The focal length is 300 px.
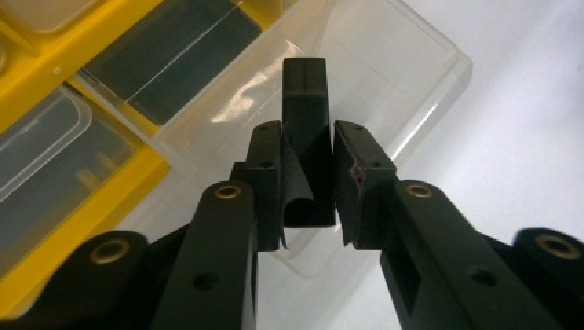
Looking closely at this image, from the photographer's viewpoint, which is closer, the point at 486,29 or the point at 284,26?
the point at 284,26

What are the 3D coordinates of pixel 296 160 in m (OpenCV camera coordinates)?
(0.002, -0.001, 0.100)

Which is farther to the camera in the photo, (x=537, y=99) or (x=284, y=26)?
(x=537, y=99)

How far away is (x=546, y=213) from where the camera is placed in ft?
0.71

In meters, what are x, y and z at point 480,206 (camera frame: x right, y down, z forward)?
(0.137, 0.031, 0.214)

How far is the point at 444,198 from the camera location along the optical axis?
2.91 inches

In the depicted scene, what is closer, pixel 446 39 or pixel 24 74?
pixel 24 74

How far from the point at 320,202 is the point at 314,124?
0.093 feet

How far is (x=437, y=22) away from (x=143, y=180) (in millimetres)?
258

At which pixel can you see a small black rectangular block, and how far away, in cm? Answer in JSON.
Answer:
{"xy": [307, 129], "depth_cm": 10.8}

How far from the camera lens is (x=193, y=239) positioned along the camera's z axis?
0.200 ft

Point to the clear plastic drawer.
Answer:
(384, 88)

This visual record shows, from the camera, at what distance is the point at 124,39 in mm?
199

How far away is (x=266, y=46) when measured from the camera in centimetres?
21.5

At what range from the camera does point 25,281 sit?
6.28 inches

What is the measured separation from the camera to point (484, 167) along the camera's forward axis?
22.2 cm

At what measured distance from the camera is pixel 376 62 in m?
0.24

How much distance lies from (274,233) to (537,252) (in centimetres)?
6.0

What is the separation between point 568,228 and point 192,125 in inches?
11.00
